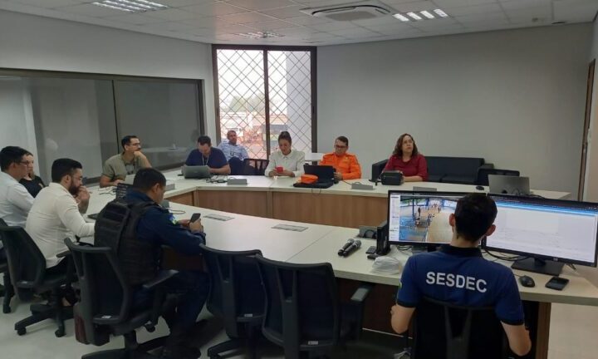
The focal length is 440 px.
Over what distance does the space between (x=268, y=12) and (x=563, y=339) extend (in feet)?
13.4

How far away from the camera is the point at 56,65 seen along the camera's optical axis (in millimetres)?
5129

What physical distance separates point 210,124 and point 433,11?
408 cm

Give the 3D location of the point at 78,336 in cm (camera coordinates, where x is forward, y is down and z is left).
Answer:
(246, 89, 124)

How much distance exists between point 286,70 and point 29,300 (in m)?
5.62

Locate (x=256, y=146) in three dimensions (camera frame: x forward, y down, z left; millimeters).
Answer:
(7980, -601, 783)

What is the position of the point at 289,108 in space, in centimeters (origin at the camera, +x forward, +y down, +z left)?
(801, -130, 18)

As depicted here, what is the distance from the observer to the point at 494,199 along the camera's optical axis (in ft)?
7.54

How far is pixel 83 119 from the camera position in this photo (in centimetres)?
573

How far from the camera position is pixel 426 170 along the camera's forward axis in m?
4.77

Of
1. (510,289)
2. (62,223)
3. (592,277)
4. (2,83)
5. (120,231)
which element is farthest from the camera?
(2,83)

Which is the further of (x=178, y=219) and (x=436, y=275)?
(x=178, y=219)

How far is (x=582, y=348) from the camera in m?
2.79

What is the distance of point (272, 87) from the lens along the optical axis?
305 inches

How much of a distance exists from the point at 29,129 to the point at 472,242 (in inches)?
205

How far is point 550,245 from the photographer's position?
216cm

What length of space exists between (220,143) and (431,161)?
3551 mm

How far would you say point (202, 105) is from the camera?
24.4 ft

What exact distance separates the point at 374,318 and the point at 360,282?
1.85 feet

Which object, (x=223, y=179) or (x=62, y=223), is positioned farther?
(x=223, y=179)

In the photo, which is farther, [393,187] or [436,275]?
[393,187]

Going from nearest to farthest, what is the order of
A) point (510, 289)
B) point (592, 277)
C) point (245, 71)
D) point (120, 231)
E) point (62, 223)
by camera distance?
point (510, 289), point (120, 231), point (62, 223), point (592, 277), point (245, 71)

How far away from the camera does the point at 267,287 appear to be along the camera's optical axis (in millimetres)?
2213
